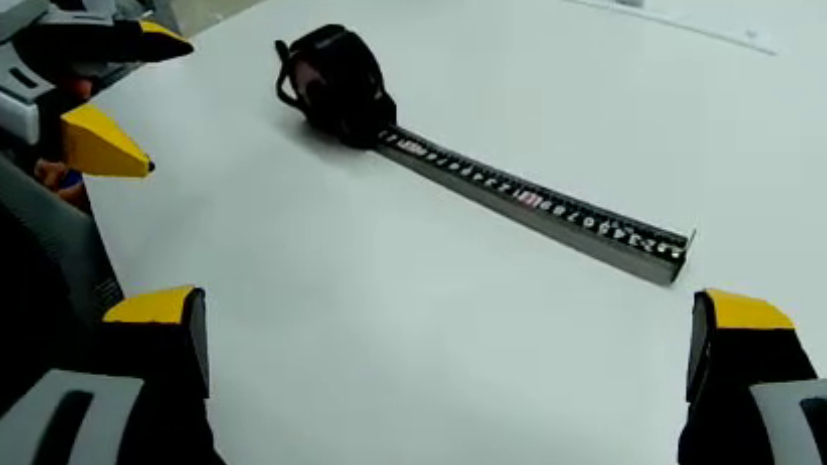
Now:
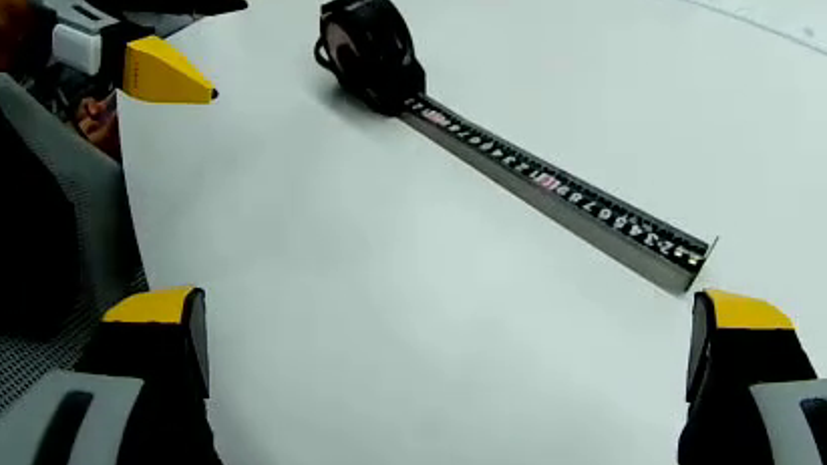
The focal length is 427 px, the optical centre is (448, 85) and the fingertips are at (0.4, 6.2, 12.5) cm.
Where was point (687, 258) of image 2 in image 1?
[670, 252]
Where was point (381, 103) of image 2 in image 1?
[355, 137]
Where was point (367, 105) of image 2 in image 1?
[339, 140]
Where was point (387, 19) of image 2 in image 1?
[357, 54]
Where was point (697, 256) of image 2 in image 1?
[678, 249]
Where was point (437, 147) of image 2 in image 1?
[416, 176]
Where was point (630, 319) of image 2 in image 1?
[620, 317]
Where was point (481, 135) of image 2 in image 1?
[460, 161]
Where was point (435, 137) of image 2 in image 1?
[413, 167]
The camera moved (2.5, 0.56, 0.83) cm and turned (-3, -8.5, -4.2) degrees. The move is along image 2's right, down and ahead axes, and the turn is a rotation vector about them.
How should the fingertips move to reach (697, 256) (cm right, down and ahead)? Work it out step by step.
Match in image 1: (678, 249)
Lens distortion: too large to triangulate
Depth ≈ 17.5 cm
Right of the camera ≈ 12.4 cm
Down from the camera ≈ 8.5 cm
From the fingertips = (right, down, depth) - fingertips = (12.4, 8.5, 17.5) - (0.4, 6.2, 12.5) = (12.0, 2.3, 5.0) cm
Between the fingers? no
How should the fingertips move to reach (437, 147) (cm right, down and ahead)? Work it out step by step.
Match in image 1: (416, 176)
Lens distortion: small
Without the rotation = (416, 176) rotated by (3, 8.5, 4.2) degrees = (474, 153)
Disparity in x = 474 - 437 = 37 px
Pixels from centre = 474 - 448 = 26 px
Depth = (focal length · move right - pixels from centre · move ahead) / disparity = (427 · 2.5 - 26 · 0.83) / 37 = (1067.5 - 21.58) / 37 = 1045.92 / 37 = 28.3 cm
Right of the camera = (x - centre x) · depth / focal length = (437 - 448) · 28.3 / 427 = -0.7 cm
Down from the camera = (y - centre y) · depth / focal length = (147 - 85) · 28.3 / 427 = 4.1 cm
From the fingertips = (right, down, depth) - fingertips = (-0.7, 4.1, 28.3) - (0.4, 6.2, 12.5) = (-1.1, -2.1, 15.8) cm
Between the fingers? no
